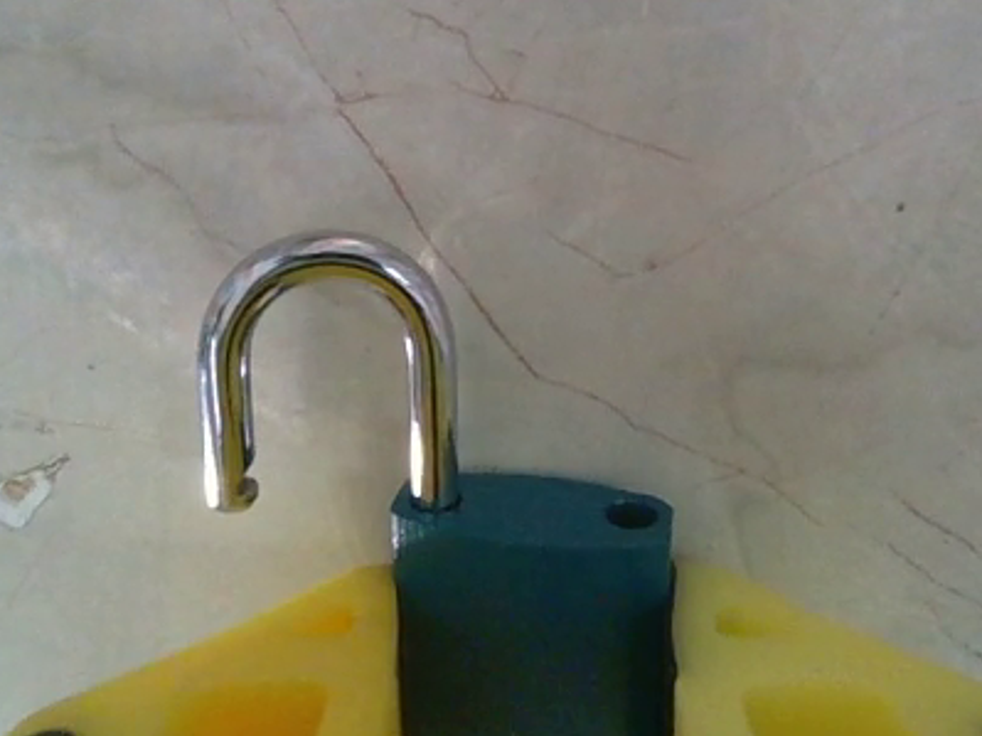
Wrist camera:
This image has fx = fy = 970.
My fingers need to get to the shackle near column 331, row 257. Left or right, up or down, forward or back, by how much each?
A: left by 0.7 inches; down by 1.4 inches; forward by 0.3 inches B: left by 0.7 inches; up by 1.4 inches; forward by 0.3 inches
B
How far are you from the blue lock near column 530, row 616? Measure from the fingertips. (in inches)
0.5 inches
